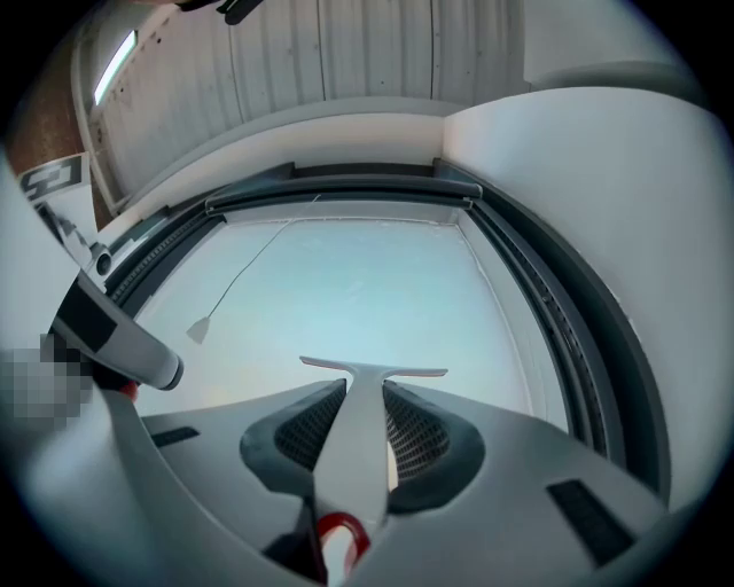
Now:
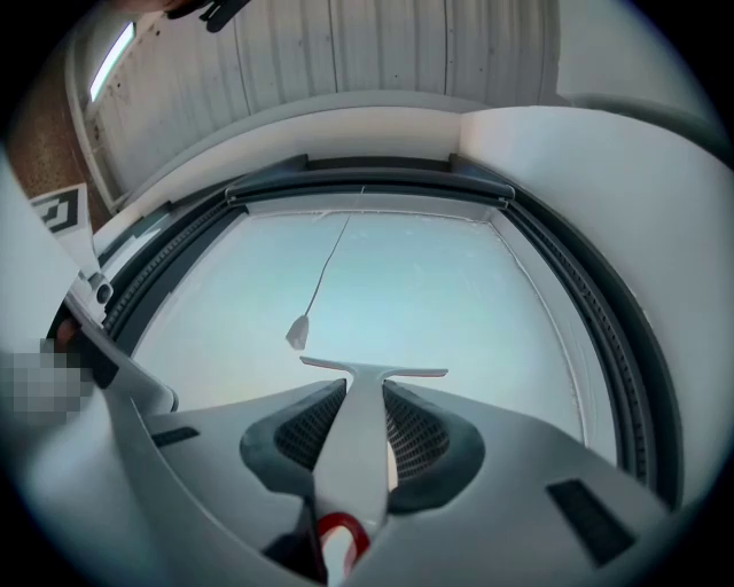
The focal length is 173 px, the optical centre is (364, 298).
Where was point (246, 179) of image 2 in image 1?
[228, 189]
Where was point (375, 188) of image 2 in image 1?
[332, 195]
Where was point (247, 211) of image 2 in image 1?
[225, 220]
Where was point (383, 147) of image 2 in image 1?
[367, 153]
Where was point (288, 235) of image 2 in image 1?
[254, 243]
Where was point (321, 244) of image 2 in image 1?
[277, 251]
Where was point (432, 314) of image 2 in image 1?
[355, 319]
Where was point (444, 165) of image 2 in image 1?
[427, 170]
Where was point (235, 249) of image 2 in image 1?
[209, 255]
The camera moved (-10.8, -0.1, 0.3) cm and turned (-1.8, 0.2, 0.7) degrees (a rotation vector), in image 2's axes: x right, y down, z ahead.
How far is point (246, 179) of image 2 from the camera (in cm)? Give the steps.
Match in image 1: (228, 189)
Lens distortion: too large to triangulate
Depth by eye ≈ 49.3 cm
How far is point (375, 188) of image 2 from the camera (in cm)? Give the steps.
Match in image 1: (332, 195)
Lens distortion: too large to triangulate
Depth by eye ≈ 36.5 cm
